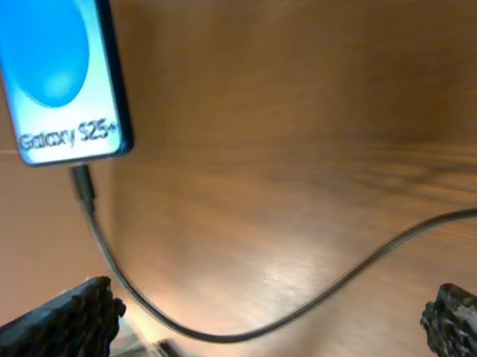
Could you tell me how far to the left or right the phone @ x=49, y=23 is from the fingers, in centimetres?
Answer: 10.7 left
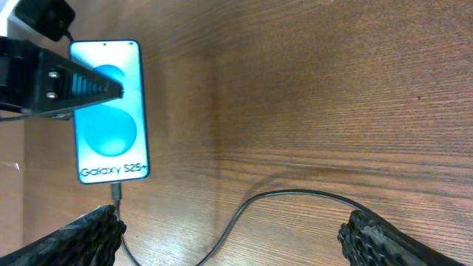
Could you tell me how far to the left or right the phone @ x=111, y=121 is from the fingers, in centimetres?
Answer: 13.7 left
